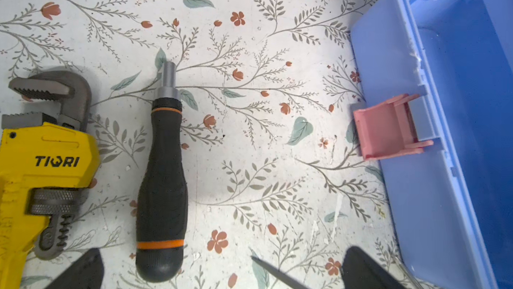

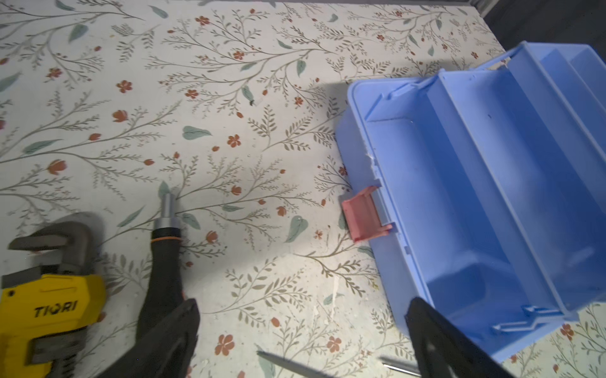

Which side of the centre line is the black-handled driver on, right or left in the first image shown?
Left.
